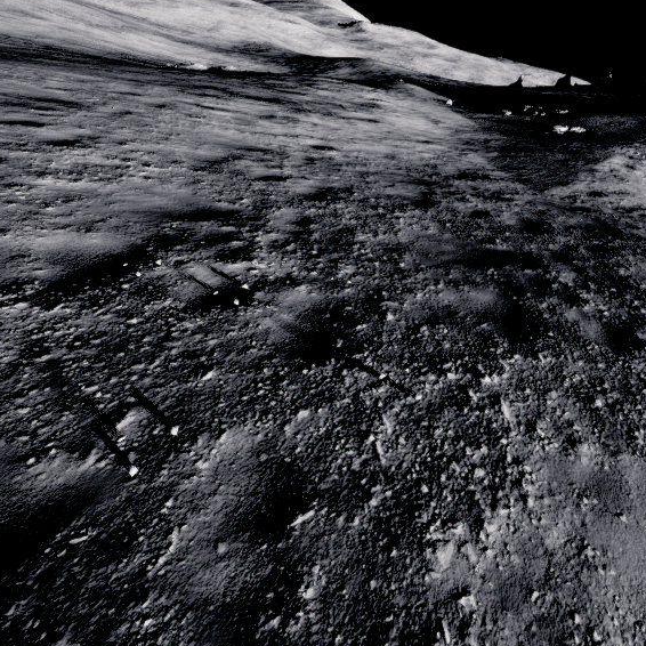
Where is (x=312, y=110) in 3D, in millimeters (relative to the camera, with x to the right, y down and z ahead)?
(-383, -8125, 13738)

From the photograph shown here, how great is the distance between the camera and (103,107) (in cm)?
806

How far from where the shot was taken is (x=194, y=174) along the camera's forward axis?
6139 mm

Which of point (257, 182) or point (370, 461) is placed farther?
point (257, 182)

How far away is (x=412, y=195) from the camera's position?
745 cm

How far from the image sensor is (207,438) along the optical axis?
220cm

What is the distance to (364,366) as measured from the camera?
289 cm

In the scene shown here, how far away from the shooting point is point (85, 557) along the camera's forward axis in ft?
5.42

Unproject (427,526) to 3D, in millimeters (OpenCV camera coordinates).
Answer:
(548, 1057, 1905)

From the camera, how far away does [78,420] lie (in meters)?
2.21

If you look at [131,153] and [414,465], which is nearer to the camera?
[414,465]

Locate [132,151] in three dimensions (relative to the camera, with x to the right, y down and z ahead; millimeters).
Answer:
(-3229, -2943, 6319)

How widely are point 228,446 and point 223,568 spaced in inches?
25.0

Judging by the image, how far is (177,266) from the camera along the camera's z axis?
3.72 meters

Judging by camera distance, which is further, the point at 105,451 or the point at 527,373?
the point at 527,373

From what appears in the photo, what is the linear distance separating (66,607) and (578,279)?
6035 millimetres

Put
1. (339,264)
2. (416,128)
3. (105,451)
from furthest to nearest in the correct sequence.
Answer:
(416,128) > (339,264) > (105,451)

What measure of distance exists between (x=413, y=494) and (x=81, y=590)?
1.57m

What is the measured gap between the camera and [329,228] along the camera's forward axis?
17.2 ft

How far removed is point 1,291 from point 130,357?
4.31ft

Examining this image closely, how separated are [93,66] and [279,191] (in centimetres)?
1053

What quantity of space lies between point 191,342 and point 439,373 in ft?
6.52

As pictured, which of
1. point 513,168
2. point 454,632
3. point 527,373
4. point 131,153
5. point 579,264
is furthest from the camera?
point 513,168
